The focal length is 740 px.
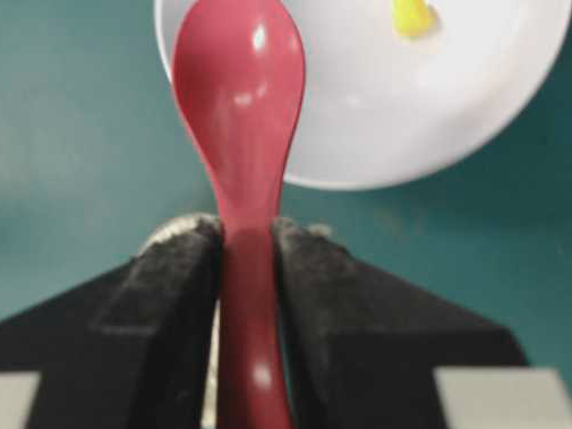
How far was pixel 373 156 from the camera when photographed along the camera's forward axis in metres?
0.288

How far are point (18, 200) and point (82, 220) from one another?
1.46 inches

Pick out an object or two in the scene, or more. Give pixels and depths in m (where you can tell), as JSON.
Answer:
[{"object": "yellow block", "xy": [411, 14], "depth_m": 0.304}, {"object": "spoon", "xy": [239, 86]}, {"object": "bowl", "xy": [492, 97], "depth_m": 0.277}]

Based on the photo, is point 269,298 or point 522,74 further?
point 522,74

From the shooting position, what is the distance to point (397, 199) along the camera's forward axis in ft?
1.058

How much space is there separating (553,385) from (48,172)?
12.75 inches

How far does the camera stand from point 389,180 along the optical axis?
0.256 metres

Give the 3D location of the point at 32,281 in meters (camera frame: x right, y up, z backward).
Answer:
(-0.125, -0.033, -0.358)

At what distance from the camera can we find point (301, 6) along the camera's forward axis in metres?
0.325

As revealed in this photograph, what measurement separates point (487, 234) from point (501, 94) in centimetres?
6.7

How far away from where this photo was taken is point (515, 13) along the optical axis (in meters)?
0.286

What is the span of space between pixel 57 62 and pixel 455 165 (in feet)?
0.669

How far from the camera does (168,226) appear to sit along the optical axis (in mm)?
325

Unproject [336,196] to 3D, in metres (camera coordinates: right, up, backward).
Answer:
(0.023, 0.008, -0.328)

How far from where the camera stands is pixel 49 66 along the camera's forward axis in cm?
37.1

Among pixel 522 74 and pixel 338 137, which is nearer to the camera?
pixel 522 74

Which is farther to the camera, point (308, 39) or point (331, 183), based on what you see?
point (308, 39)

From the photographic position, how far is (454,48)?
30.6 cm
